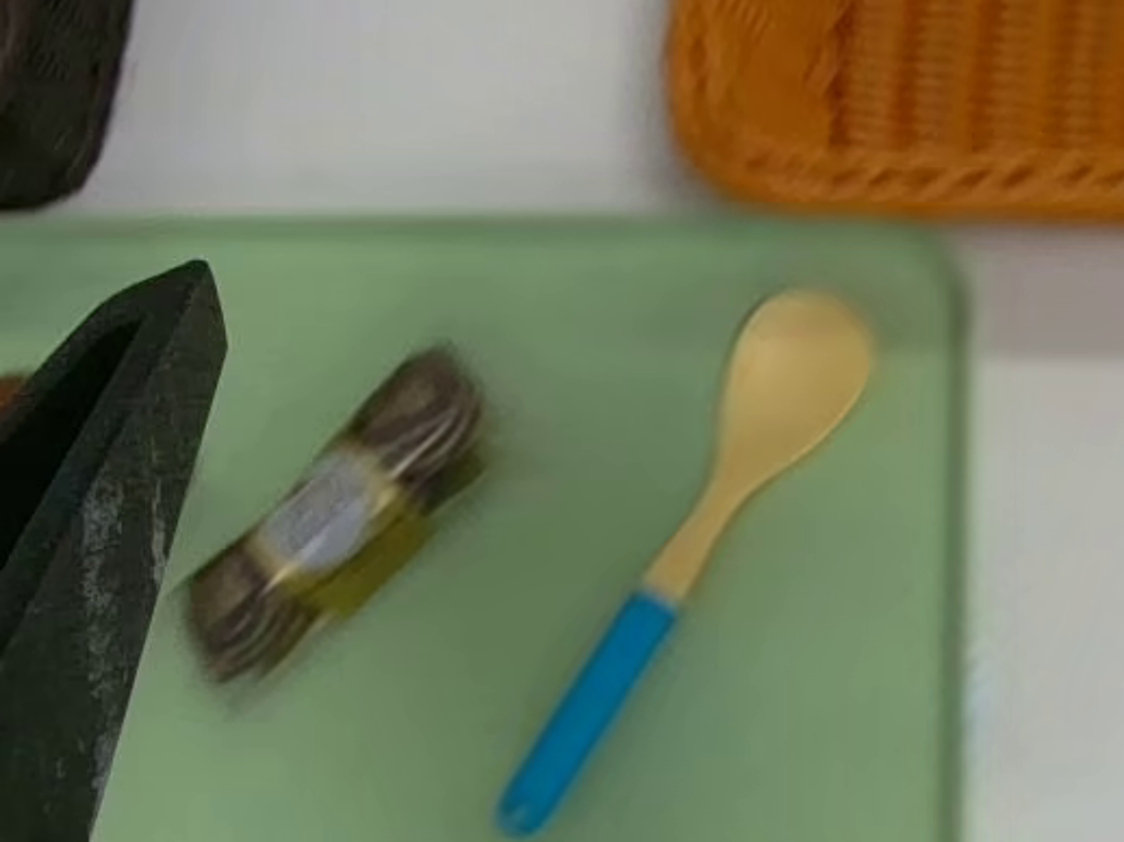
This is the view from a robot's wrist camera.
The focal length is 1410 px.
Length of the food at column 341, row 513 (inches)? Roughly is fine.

5 inches

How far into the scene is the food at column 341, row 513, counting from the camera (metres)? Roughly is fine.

0.41 metres

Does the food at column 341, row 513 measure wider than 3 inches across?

No

